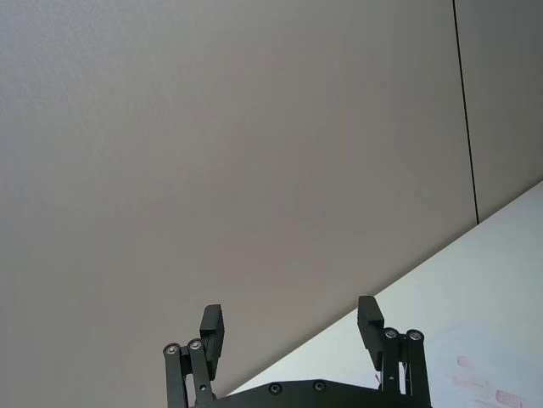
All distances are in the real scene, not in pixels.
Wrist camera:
**How far would I have to move to get from the point at 58,195 to the point at 476,300 in a straight line? Answer in a sentence.**
Between the point at 58,195 and the point at 476,300, the distance is 44 cm.

**Give me the range from the camera to the point at 19,47. Tell me briefly.**
The camera depth at the point at 19,47 is 24 cm.

**depth of the point at 181,48
Answer in a sentence.**
The point at 181,48 has a depth from the camera of 29 cm.

**Give me the range from the camera to the point at 58,195. Answer in a sentence.**
In camera coordinates, the point at 58,195 has a depth of 26 cm.

**Can you tell how far the point at 347,190 is from the camera? Tell me briefly.**
The camera depth at the point at 347,190 is 41 cm.

**Depth reading at the point at 476,300? Answer in a sentence.**
The distance between the lens and the point at 476,300 is 38 cm.

**how far away is the point at 193,236 from the camera in this shot
Answer in a sentence.**
In this image, the depth of the point at 193,236 is roughly 32 cm.

**i need the depth for the point at 127,84
Tell me briefly.**
The point at 127,84 is at a depth of 27 cm.

